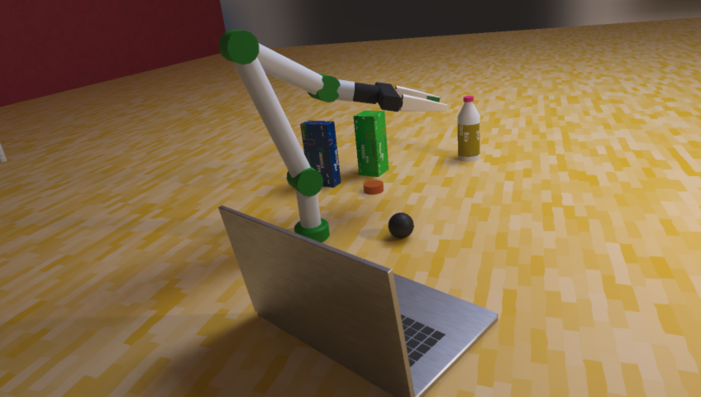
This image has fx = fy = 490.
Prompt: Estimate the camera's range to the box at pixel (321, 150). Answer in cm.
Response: 137.3 cm.

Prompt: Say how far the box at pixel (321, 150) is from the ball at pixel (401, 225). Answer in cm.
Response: 42.5 cm.

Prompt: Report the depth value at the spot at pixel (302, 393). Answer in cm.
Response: 68.1 cm.

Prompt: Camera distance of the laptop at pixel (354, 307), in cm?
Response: 62.0 cm.

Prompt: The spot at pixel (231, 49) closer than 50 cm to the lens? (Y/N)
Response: N.

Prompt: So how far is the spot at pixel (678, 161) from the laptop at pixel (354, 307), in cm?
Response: 116.4 cm.

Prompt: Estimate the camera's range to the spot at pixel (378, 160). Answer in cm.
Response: 143.3 cm.

